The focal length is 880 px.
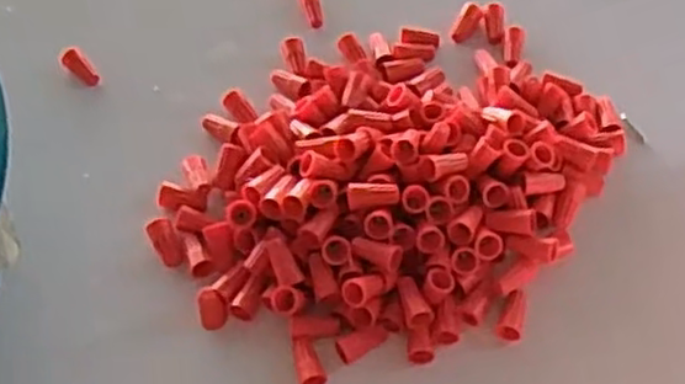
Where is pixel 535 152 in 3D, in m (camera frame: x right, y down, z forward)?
(0.089, -0.019, 0.404)

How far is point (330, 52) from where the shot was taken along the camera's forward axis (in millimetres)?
491

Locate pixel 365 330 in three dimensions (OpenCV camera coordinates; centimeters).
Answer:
(1.0, 6.0, 38.2)

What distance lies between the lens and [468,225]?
38.7 cm

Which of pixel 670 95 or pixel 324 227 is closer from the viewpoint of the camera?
pixel 324 227

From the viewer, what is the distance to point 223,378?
38.3cm

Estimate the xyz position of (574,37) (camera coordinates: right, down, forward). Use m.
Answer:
(0.129, -0.086, 0.480)

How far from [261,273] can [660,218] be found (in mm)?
191

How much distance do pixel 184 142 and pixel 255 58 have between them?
6.6 cm

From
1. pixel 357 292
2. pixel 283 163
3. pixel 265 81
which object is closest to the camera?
pixel 357 292

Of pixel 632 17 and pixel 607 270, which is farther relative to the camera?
pixel 632 17

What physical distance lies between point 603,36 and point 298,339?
0.24m

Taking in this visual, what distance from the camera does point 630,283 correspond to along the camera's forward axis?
1.304 feet

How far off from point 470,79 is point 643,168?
0.10 m

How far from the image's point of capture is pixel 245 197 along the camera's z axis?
400 millimetres

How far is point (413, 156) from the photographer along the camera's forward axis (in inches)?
15.77

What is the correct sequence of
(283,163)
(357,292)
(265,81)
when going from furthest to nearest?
(265,81) > (283,163) > (357,292)

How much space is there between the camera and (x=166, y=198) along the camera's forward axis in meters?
0.43

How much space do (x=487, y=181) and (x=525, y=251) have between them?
38 millimetres

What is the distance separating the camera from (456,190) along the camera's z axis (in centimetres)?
39.6

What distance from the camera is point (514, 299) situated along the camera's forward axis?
0.39m

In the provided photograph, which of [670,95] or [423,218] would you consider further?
[670,95]

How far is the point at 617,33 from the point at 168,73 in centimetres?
24.9
